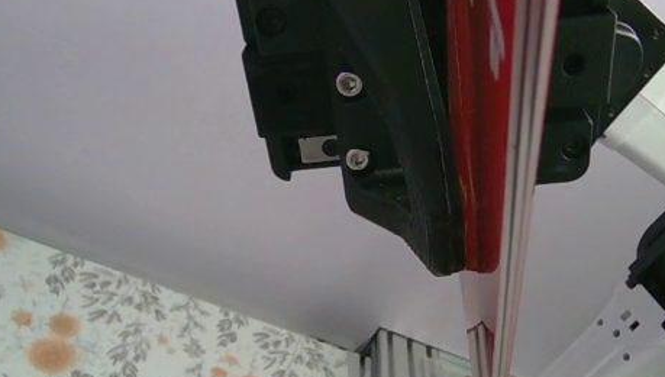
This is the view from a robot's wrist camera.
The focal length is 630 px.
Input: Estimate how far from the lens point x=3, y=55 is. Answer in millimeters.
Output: That's 690mm.
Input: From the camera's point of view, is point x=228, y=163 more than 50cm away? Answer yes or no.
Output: yes
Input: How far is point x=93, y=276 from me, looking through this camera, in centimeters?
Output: It's about 70.9cm away.
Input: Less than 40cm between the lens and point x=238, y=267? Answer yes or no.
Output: no
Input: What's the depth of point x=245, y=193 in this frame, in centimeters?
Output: 75.5cm from the camera.
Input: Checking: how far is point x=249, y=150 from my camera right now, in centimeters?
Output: It's 72.8cm away.
